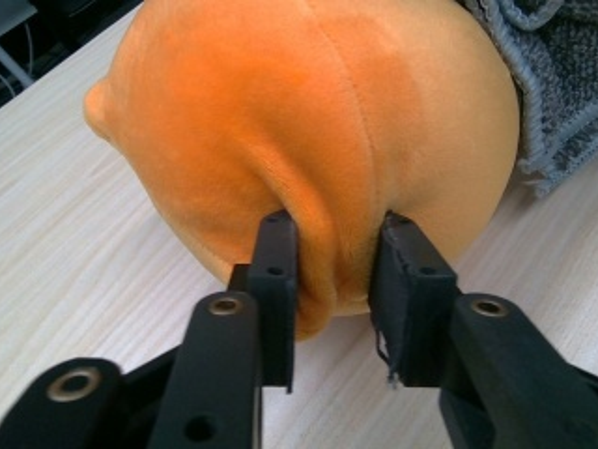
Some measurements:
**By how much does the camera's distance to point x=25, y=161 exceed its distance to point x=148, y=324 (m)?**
0.104

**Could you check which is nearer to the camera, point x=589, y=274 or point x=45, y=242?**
point x=589, y=274

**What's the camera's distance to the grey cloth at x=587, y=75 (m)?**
0.136

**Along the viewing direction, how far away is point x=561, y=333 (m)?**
0.138

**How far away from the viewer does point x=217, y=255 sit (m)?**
0.112

